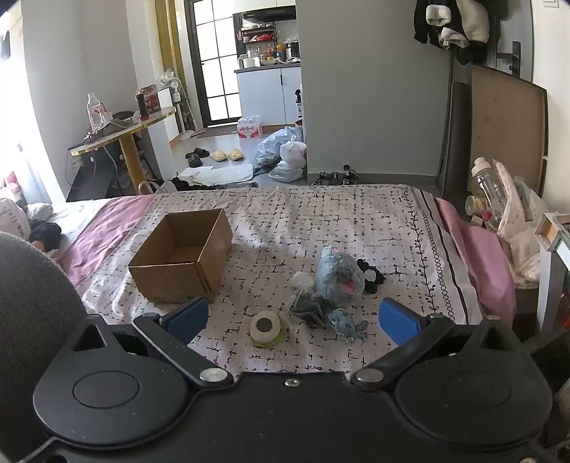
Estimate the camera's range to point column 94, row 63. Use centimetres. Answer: ~127.0cm
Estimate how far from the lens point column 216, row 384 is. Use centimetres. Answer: ~5.2cm
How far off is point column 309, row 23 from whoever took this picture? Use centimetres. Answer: ~116.6cm
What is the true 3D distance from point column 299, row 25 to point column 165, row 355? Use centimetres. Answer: ~167.4cm
